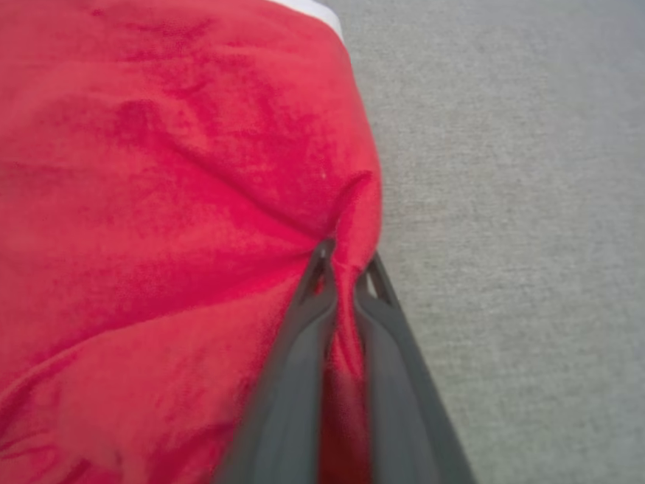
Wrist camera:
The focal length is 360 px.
Find the difference in distance from the camera, point 203,6 versus point 533,279.
Answer: Behind point 533,279, at a greater camera distance, sits point 203,6, by 2 in.
Compared with point 636,74, is point 538,209 farther from the camera? (Y/N)
Answer: N
In terms of distance to the camera, which is greater: point 490,113 or point 565,23?
Answer: Depth comparison of point 490,113 and point 565,23: the farther is point 565,23.
Quick check: how far is point 636,74 from point 490,113?
Answer: Point 636,74 and point 490,113 are 4 in apart.
What's the length of the vector from point 599,164 to point 203,6?
Answer: Going straight from point 599,164 to point 203,6 covers 8 in.
